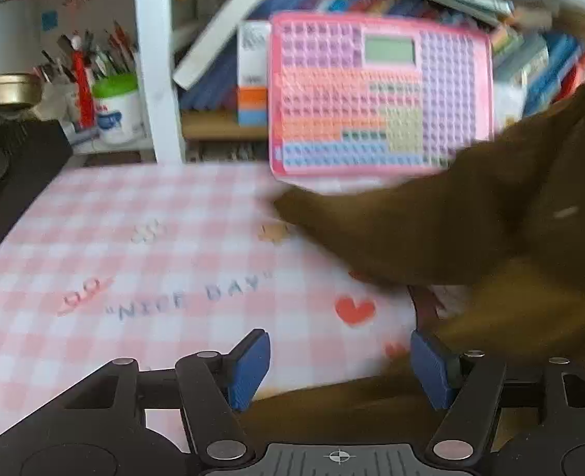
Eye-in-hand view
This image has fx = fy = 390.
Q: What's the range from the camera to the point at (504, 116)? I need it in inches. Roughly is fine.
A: 20in
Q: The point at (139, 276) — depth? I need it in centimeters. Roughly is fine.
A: 35cm
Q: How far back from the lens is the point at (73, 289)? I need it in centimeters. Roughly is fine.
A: 33cm
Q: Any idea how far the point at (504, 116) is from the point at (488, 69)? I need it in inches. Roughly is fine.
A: 3in
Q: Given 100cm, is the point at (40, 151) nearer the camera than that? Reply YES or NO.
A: YES
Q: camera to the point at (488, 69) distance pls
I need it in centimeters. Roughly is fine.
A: 46cm
